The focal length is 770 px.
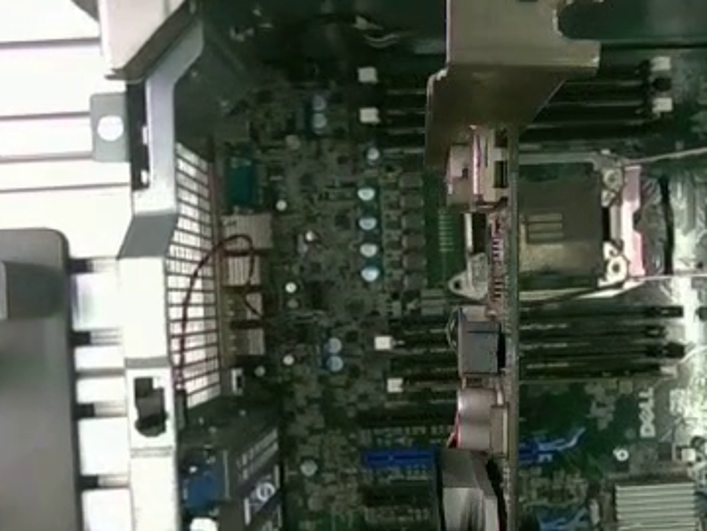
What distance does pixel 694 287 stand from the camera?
386mm

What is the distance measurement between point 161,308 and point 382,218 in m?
0.168

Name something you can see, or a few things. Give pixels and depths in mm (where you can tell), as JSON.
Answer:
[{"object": "gpu", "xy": [480, 363]}, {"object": "CPU socket", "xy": [568, 228], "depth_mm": 394}, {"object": "metal bracket", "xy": [504, 49], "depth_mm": 119}]

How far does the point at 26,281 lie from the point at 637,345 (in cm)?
31.9

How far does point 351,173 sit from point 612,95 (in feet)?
0.460

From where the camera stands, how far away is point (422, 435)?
397 millimetres

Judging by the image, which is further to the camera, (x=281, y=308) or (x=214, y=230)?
(x=281, y=308)

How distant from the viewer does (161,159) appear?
28.0 centimetres

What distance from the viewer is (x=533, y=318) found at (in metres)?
0.395

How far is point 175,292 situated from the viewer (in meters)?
0.281

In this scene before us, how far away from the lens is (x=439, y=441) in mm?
395

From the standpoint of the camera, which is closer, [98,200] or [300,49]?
[300,49]

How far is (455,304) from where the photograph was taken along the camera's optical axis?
0.399 m

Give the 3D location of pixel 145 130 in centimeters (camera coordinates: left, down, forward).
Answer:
(7.1, -4.7, 28.3)

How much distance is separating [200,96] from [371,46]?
0.364 ft

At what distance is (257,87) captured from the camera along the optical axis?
1.371ft

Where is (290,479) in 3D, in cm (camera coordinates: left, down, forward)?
(3.3, 11.3, 40.6)

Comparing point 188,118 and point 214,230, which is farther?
point 214,230
